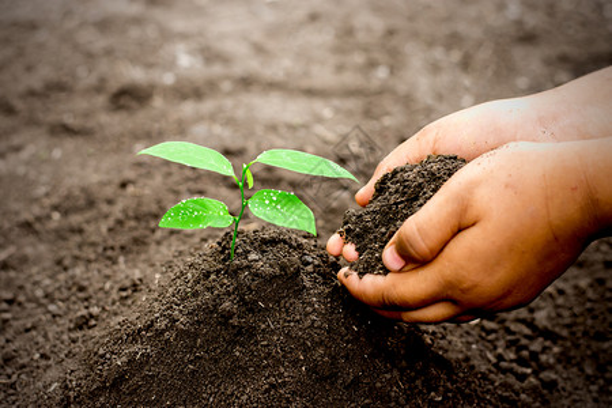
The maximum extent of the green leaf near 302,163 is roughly 0.041 m.
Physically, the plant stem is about 0.045 m in length.
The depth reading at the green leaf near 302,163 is 0.227 m.
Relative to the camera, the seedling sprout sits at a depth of 0.235 m.
